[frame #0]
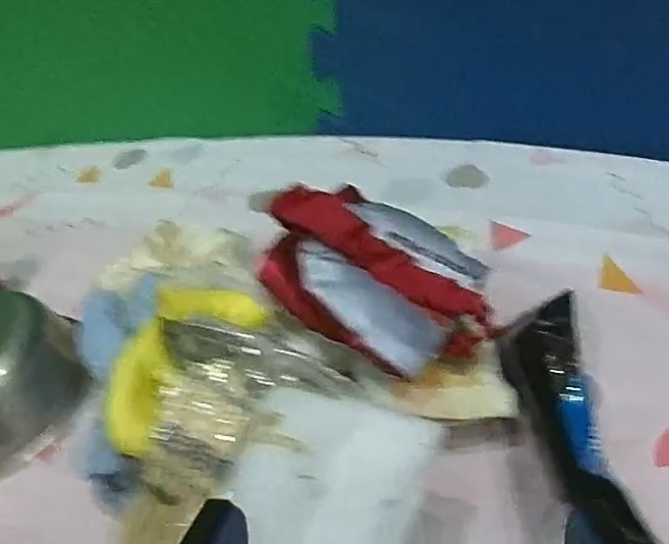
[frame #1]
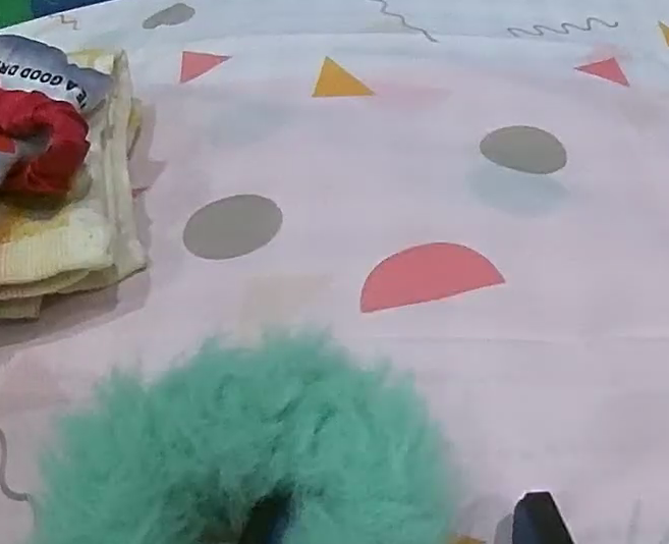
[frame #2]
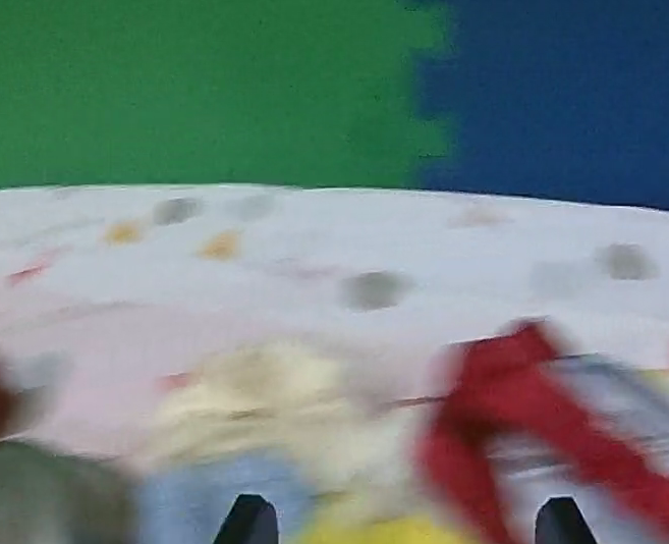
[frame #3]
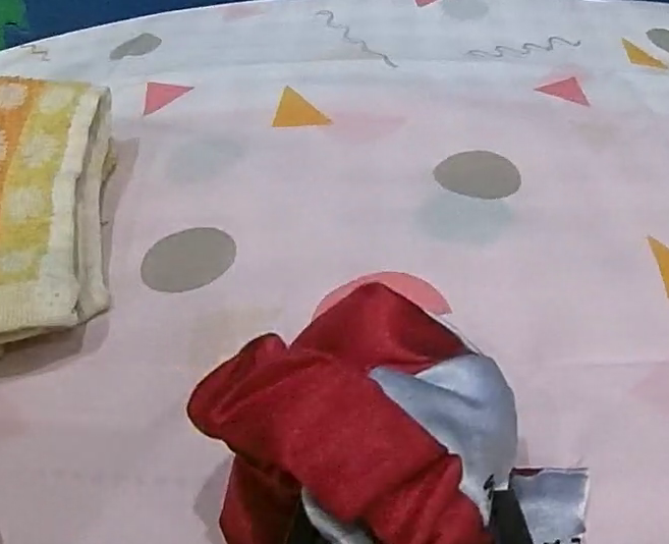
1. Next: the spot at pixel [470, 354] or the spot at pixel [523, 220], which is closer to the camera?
The spot at pixel [470, 354]
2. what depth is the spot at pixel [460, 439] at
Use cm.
Roughly 9.9 cm
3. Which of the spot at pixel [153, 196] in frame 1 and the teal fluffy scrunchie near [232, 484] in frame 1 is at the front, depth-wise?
The teal fluffy scrunchie near [232, 484] in frame 1
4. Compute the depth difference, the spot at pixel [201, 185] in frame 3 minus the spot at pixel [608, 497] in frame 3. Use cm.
Roughly 10.2 cm
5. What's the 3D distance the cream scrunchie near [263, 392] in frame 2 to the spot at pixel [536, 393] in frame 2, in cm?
Roughly 12.0 cm
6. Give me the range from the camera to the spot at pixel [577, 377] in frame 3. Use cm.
Roughly 14.7 cm
